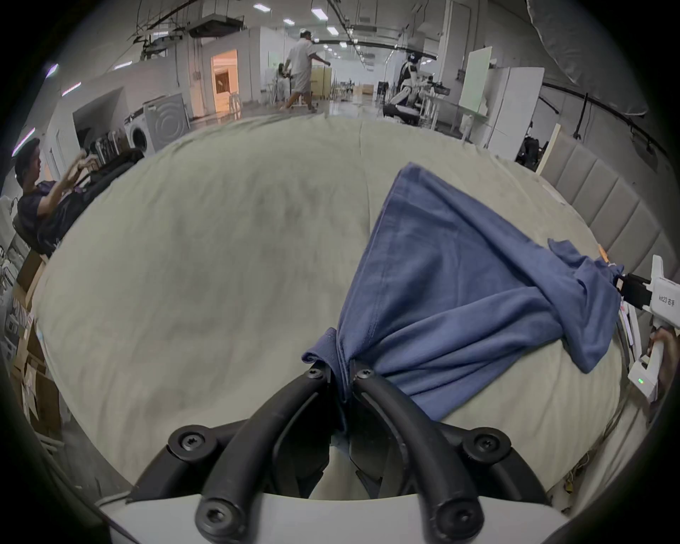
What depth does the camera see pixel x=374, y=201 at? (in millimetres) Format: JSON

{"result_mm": 253}

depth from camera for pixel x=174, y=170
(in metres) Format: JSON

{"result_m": 0.331}

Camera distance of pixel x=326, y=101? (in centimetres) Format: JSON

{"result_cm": 456.1}

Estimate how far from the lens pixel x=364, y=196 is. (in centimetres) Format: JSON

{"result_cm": 25.9}

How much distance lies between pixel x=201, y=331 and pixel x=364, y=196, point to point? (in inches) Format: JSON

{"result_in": 9.6}

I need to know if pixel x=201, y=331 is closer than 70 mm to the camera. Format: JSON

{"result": false}

